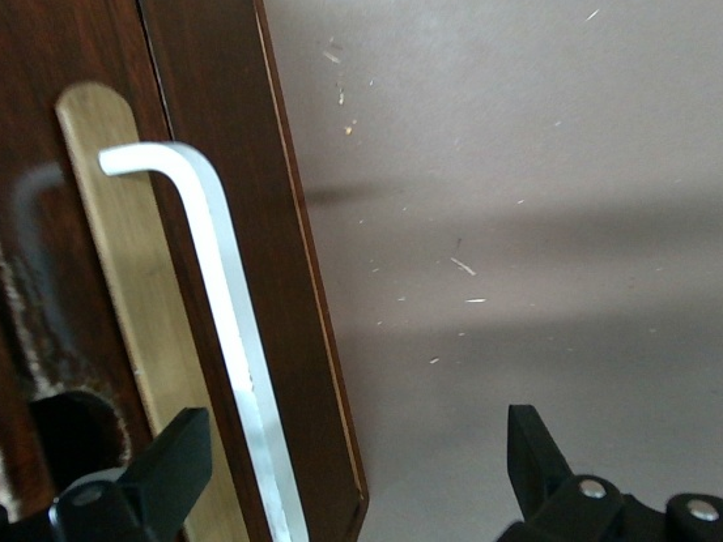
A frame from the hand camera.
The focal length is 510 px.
How much should the hand move up or down, in its own frame, to line up with the handle at (217, 307)?
0.040 m up.
How much should the hand move up or down, in its own frame, to line up with the brass plate at (132, 307)?
0.040 m up.
How far do I need to slide sideways to line up with the handle at (217, 307)?
0.044 m to the left.
How should I move, left or right, to get my gripper in line with the brass plate at (132, 307)?
Left.
